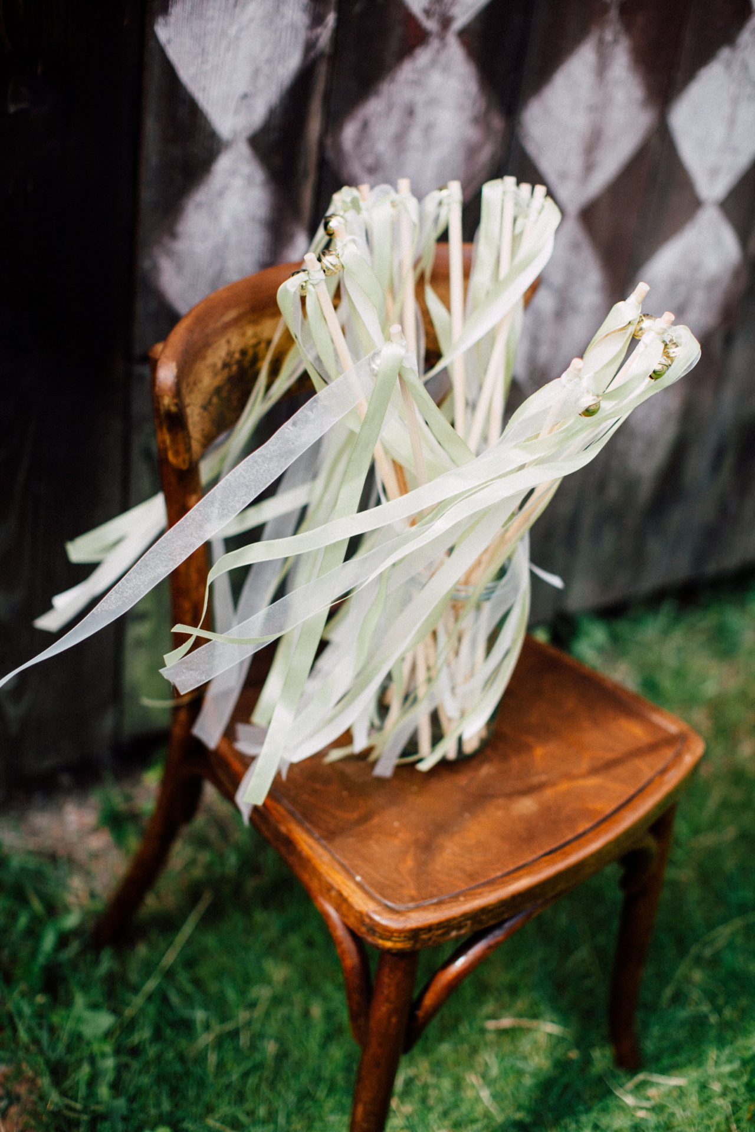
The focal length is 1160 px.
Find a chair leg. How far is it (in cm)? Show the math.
Position in the image: (636, 935)
Edges: (616, 1062), (670, 806)
Size in the image = sqrt((670 - 616)^2 + (1062 - 806)^2) = 262 px
Actual size: about 21.3 cm
Distance = focal length * actual size / size in the image = 1160 * 21.3 / 262 = 94.3 cm
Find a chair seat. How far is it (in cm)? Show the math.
Position in the image: (481, 807)
Edges: (294, 868), (699, 739)
Size in the image = sqrt((699 - 294)^2 + (868 - 739)^2) = 425 px
Actual size: about 30.0 cm
Distance = focal length * actual size / size in the image = 1160 * 30.0 / 425 = 81.9 cm
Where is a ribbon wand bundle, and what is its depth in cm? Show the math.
Position in the image: (395, 487)
Edges: (246, 799), (535, 188)
Size in the image = sqrt((535 - 246)^2 + (799 - 188)^2) = 676 px
Actual size: about 43.2 cm
Distance = focal length * actual size / size in the image = 1160 * 43.2 / 676 = 74.1 cm
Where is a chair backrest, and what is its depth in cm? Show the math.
Position in the image: (224, 387)
Edges: (173, 615), (299, 265)
Size in the image = sqrt((299 - 173)^2 + (615 - 265)^2) = 372 px
Actual size: about 25.1 cm
Distance = focal length * actual size / size in the image = 1160 * 25.1 / 372 = 78.3 cm
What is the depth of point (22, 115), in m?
0.867
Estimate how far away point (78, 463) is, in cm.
101.9
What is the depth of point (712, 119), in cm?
118.9
